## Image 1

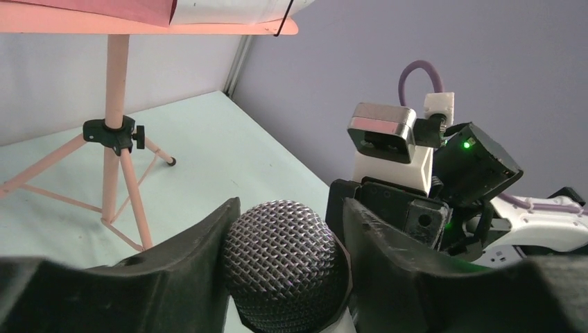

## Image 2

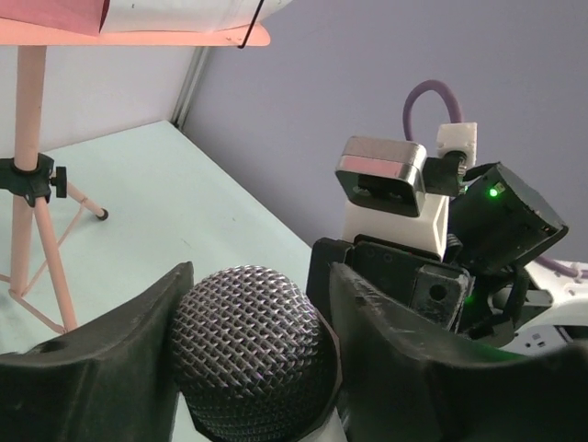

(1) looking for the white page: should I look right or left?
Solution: Left.
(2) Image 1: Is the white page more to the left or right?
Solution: Left.
